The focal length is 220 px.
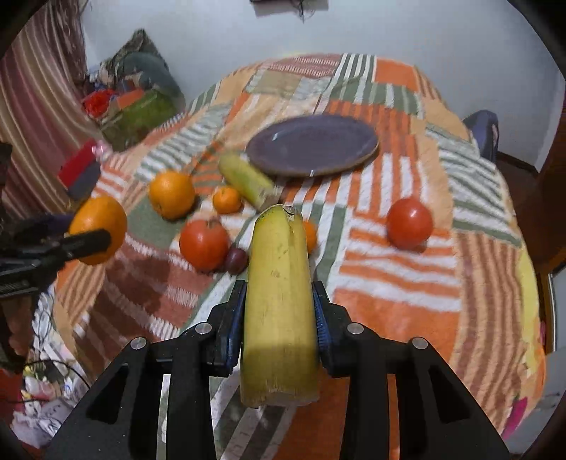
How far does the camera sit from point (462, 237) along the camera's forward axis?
16.7cm

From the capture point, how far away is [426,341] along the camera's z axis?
0.203ft

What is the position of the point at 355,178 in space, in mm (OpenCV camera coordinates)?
(90, -65, 233)

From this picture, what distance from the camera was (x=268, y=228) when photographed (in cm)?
12.6

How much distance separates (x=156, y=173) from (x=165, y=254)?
217 millimetres

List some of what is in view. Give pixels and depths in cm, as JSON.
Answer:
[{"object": "plate", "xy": [311, 145], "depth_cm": 29.5}, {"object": "bedspread", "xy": [396, 283], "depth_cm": 15.4}]

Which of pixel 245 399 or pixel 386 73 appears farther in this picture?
pixel 386 73

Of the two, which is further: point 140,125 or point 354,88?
point 140,125

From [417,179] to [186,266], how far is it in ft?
0.895

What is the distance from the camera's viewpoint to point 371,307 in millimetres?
145

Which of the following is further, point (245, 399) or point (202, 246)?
point (202, 246)

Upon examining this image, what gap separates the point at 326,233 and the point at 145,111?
1586 mm

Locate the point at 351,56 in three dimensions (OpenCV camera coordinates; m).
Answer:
(0.221, -0.526, 0.458)

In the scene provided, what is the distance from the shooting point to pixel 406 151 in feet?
0.822

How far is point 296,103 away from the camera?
40.9 centimetres

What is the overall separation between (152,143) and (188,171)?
19.8 cm

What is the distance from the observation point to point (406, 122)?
31.6cm

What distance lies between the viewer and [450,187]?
0.195m
